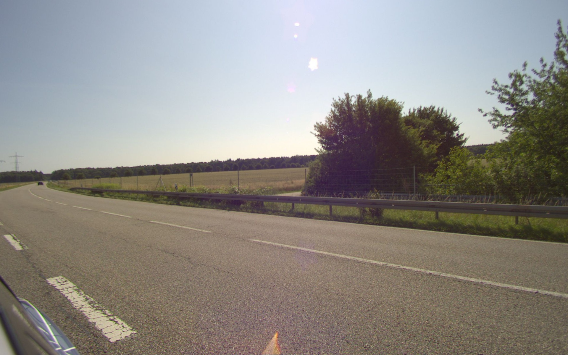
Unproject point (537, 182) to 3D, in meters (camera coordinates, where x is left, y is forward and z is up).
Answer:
(-11.09, 12.67, -0.24)

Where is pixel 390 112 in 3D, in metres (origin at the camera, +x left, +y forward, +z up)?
(-7.34, 19.64, 4.14)

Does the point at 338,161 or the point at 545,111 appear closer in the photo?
the point at 545,111

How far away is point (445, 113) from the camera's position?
40844mm

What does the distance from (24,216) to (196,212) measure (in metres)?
7.98

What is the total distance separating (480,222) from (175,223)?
32.7 ft

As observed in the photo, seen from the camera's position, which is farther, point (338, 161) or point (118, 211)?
point (338, 161)

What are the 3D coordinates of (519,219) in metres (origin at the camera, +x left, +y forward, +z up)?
(-6.89, 8.49, -1.19)

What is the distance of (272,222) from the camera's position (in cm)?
1082

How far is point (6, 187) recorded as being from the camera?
67.9 meters

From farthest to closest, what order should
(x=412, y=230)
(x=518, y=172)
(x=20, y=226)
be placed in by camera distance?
(x=518, y=172), (x=20, y=226), (x=412, y=230)

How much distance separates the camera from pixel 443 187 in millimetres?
15846

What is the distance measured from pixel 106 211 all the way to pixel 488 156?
20163mm

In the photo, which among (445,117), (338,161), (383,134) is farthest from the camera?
(445,117)

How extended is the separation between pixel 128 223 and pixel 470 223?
38.5 ft

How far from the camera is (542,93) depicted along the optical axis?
15.2 metres

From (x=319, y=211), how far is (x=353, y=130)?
920 centimetres

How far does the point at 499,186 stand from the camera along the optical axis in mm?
13169

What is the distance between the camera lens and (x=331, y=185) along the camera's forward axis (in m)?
19.6

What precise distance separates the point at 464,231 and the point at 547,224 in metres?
1.90

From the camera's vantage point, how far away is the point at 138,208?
1778cm

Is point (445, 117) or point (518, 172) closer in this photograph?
point (518, 172)

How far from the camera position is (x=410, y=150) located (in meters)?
18.7
